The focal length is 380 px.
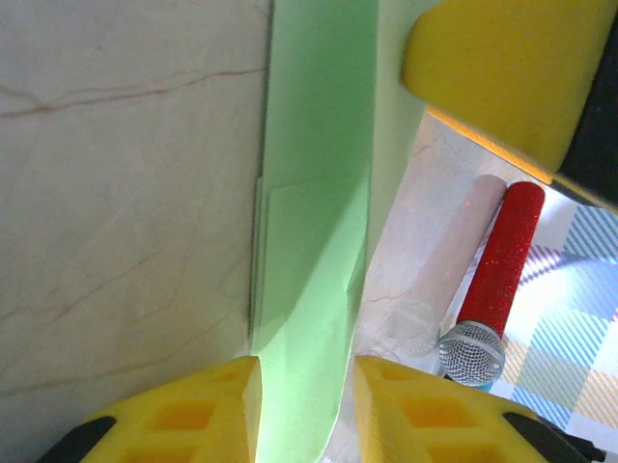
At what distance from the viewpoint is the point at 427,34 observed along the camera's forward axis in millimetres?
72

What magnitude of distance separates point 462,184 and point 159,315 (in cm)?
22.1

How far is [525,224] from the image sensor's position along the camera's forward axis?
38.2 cm

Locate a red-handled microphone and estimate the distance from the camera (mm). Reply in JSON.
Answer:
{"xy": [492, 280], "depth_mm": 350}

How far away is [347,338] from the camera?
0.093 m

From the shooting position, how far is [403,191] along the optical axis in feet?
0.524

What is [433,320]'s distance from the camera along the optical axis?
0.944 feet

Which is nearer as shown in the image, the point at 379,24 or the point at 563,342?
the point at 379,24

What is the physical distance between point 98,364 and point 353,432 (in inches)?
6.63

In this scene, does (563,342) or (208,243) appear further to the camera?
(563,342)

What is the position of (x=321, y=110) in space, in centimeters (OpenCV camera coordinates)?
(0.4, -2.5, 7.8)

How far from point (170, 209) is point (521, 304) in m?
0.682

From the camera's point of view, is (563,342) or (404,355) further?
(563,342)

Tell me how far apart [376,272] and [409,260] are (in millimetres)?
43

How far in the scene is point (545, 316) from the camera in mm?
602

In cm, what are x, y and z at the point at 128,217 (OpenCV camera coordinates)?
(-2.9, -0.3, 6.2)

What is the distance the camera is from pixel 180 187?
68 mm

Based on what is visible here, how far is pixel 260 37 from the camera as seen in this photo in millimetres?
73
